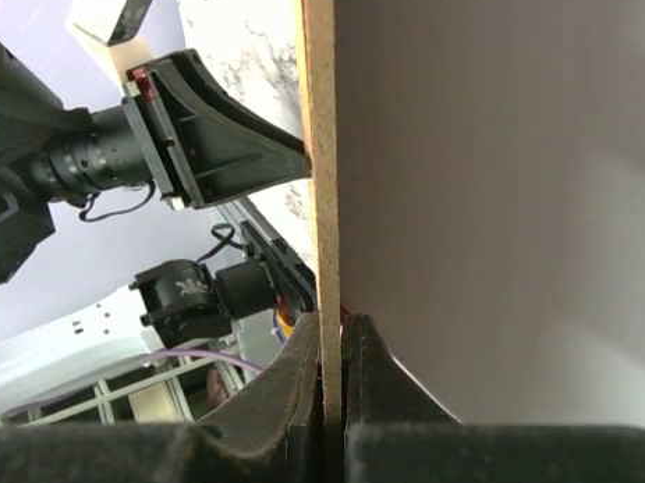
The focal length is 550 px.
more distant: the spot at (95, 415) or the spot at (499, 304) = The spot at (95, 415).
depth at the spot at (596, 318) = 21.5 cm.
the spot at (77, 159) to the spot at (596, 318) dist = 35.1 cm.
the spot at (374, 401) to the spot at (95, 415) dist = 225.1 cm.
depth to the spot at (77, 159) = 40.0 cm.
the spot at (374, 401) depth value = 8.3 cm.
